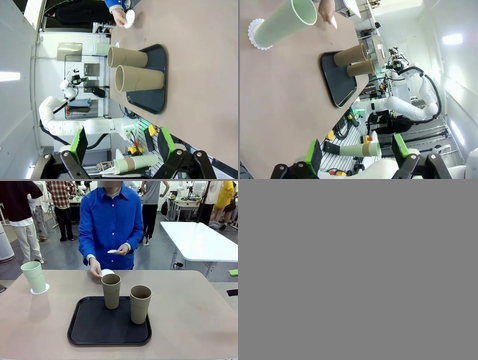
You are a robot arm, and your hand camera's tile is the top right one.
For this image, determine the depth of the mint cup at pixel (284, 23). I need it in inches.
Approx. 8.5 in
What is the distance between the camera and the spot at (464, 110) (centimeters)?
Approx. 272.4 cm
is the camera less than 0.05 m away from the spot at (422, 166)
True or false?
False
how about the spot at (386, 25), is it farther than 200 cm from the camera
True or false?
True
